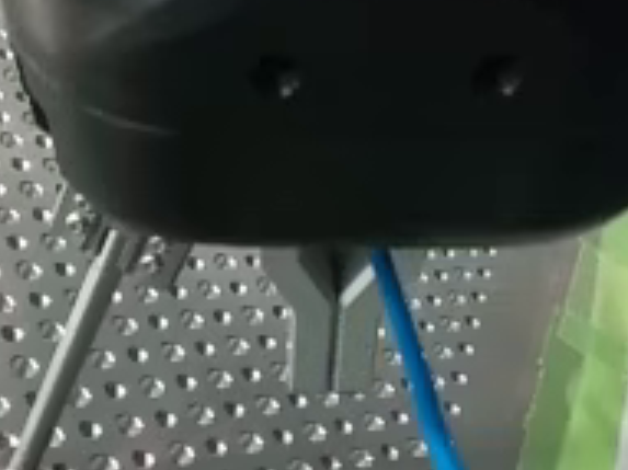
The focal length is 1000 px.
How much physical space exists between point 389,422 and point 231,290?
0.267 ft

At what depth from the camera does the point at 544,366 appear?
0.455 m

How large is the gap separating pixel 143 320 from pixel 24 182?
0.078 m

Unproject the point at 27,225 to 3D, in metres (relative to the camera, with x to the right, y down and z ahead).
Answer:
(-0.109, -0.004, 0.376)

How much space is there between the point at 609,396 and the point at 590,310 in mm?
56

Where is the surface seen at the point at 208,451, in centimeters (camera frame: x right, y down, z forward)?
(-3.6, 7.4, 33.5)

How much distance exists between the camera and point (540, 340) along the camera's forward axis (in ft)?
1.541

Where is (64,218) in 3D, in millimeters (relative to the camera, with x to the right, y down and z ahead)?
(-98, -7, 388)

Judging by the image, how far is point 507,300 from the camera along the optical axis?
48.0 cm

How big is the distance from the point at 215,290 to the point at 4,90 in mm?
129

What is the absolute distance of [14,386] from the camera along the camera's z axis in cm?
32.0

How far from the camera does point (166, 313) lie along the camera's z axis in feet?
1.228

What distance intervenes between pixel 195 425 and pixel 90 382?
39 millimetres

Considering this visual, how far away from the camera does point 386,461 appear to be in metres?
0.369

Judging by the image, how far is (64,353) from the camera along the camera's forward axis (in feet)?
0.835

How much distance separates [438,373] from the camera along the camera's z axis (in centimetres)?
42.0

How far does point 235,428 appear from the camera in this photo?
348 millimetres
